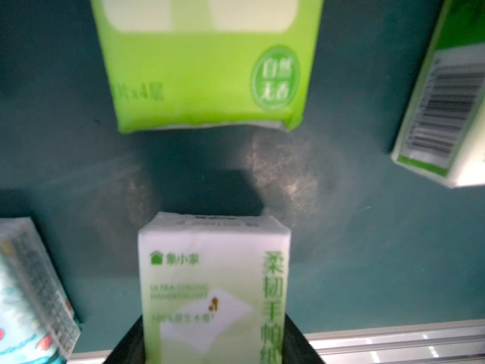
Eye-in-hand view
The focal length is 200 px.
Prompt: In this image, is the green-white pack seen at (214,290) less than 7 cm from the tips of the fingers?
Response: yes

